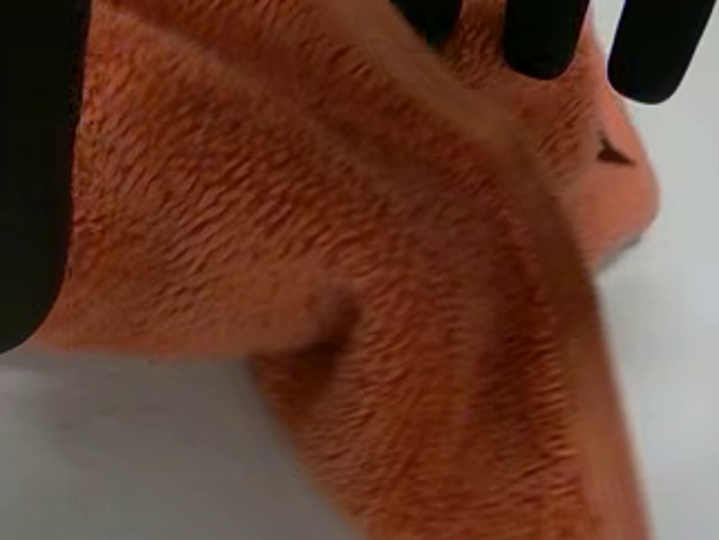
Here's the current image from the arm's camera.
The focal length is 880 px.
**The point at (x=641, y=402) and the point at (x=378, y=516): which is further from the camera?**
point at (x=641, y=402)

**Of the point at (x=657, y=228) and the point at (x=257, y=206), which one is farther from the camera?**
point at (x=657, y=228)

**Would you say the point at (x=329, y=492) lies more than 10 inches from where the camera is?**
no

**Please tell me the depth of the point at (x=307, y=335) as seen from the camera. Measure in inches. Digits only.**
6.0

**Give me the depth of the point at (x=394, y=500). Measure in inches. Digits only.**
6.0

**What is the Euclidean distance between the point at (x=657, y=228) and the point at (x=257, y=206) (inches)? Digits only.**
7.0

